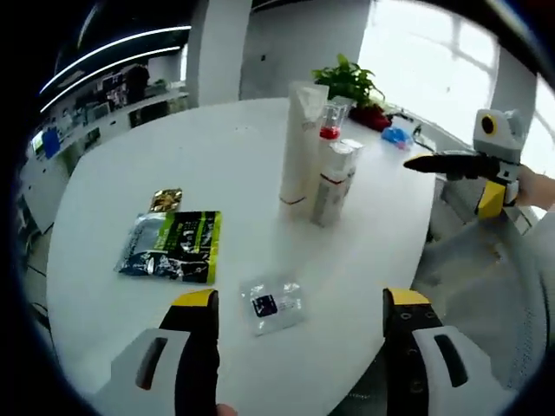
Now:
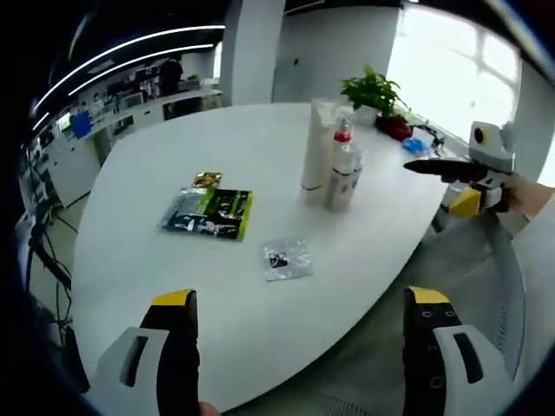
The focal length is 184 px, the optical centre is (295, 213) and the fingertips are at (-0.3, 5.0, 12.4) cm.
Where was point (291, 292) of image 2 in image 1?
[284, 346]
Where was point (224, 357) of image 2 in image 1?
out of view
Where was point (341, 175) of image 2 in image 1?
[332, 183]
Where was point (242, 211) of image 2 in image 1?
[209, 240]
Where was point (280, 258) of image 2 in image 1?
[266, 302]
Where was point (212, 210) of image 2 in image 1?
[174, 242]
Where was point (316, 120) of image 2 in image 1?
[298, 114]
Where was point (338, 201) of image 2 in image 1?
[328, 215]
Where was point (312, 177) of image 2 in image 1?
[294, 187]
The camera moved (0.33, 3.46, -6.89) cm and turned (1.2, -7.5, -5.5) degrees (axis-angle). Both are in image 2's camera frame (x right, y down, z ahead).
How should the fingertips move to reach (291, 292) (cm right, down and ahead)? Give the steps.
In image 1: (284, 346)
Lens distortion: too large to triangulate
Depth: about 21.4 cm
Right of the camera: about -0.4 cm
Down from the camera: about 9.8 cm
From the fingertips = (right, down, depth) - fingertips = (-0.4, 9.8, 21.4) - (-0.3, 5.0, 12.4) = (-0.1, 4.8, 9.0) cm
If I closed now, would that point be between the fingertips? no
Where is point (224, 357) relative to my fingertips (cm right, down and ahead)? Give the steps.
In image 1: out of view, so can't triangulate
Depth: about 14.1 cm
Right of the camera: about -7.6 cm
Down from the camera: about 15.5 cm
From the fingertips = (right, down, depth) - fingertips = (-7.6, 15.5, 14.1) - (-0.3, 5.0, 12.4) = (-7.3, 10.5, 1.7) cm
If I closed now, would that point be between the fingertips? no
